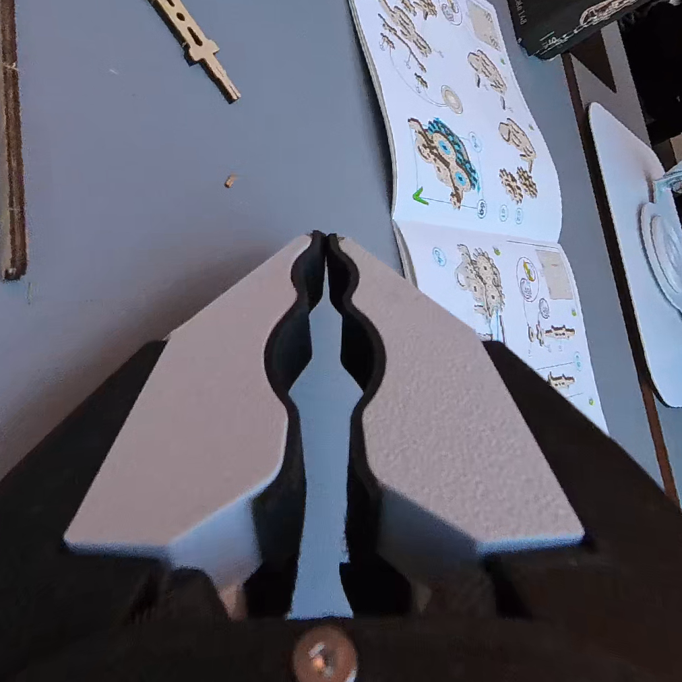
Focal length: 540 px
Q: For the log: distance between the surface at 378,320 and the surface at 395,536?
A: 40 millimeters
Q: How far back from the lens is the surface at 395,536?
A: 74 millimeters
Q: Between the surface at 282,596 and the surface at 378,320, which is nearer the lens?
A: the surface at 378,320
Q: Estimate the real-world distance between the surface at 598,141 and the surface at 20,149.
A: 383 millimeters
